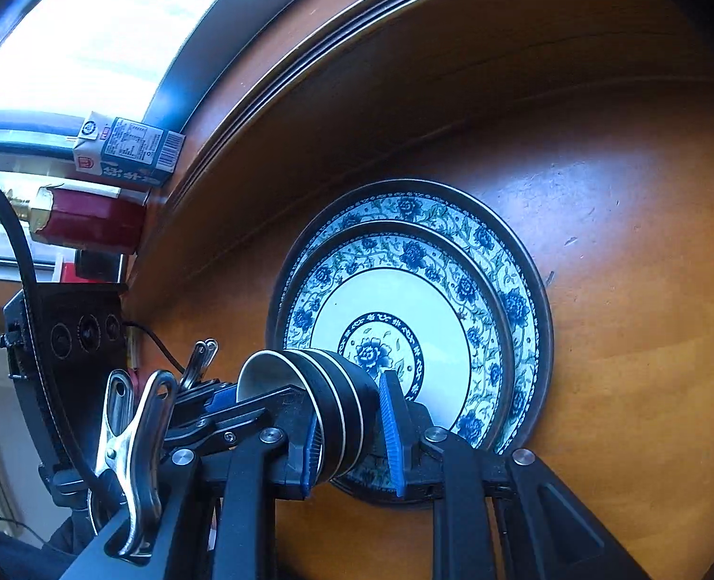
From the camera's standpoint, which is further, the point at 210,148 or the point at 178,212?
the point at 178,212

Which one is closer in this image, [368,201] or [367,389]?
[367,389]

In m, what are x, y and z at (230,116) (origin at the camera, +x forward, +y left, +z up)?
(0.127, 0.067, 0.094)

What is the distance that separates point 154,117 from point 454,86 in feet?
0.831

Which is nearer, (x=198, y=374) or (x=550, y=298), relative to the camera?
(x=550, y=298)

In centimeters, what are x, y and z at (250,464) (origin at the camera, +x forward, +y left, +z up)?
(6.2, 2.7, -4.5)

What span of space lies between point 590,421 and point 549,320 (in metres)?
0.057

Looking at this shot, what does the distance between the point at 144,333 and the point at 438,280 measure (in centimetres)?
85.1

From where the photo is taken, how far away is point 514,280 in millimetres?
100

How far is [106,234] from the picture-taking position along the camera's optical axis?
0.260 meters

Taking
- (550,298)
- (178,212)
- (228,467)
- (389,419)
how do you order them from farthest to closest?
(178,212) > (550,298) > (389,419) > (228,467)

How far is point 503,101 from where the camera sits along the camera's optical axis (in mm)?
108

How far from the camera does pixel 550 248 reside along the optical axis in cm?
10.8

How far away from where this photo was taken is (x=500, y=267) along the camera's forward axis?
10.4cm

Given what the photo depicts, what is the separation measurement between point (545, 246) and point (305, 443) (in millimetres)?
123

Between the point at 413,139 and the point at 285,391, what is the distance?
14.4cm

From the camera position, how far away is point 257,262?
0.255 m

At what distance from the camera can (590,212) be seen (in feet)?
0.312

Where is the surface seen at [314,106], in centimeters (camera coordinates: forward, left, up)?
(11.8, 2.0, 8.7)

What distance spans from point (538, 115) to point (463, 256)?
0.090 meters

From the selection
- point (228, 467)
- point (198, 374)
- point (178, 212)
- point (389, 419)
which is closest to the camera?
point (228, 467)

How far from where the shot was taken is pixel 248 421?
0.098 meters

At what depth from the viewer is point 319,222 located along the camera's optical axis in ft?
0.543
